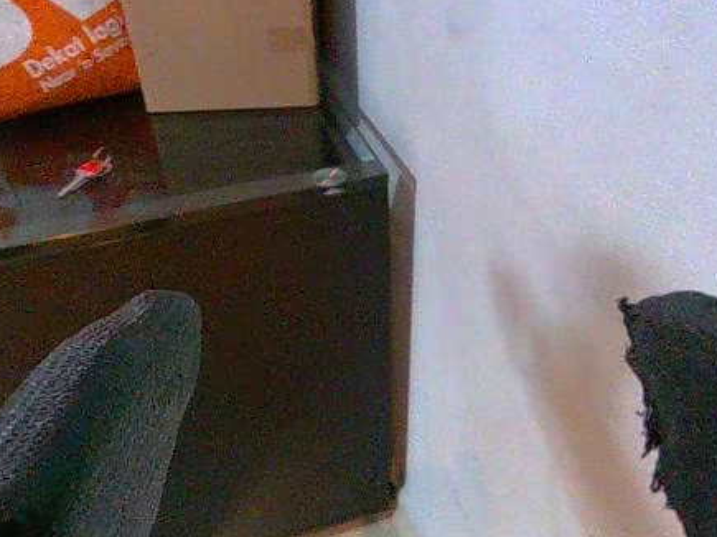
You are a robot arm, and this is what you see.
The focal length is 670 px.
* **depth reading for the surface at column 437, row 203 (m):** 0.54
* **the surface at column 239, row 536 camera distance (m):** 0.83
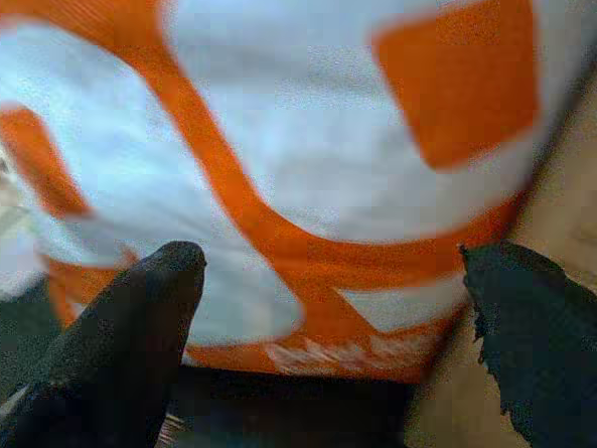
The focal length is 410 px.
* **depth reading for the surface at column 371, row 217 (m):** 0.17
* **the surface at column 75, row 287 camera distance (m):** 0.23
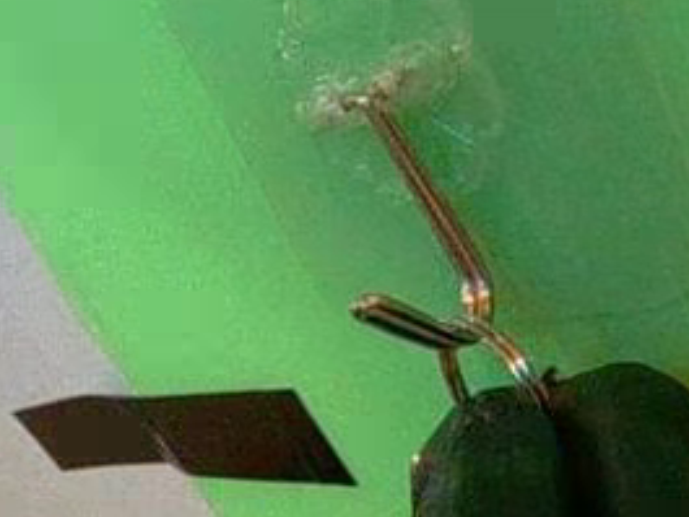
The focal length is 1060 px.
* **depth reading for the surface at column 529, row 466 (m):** 0.08
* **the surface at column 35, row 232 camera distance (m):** 0.17
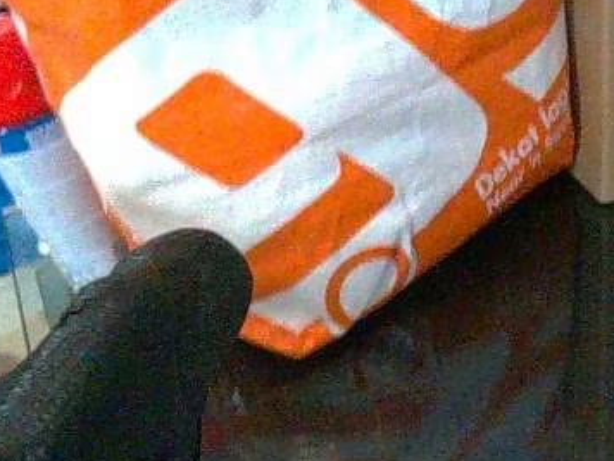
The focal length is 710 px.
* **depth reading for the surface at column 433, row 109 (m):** 0.38
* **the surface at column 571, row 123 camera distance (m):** 0.45
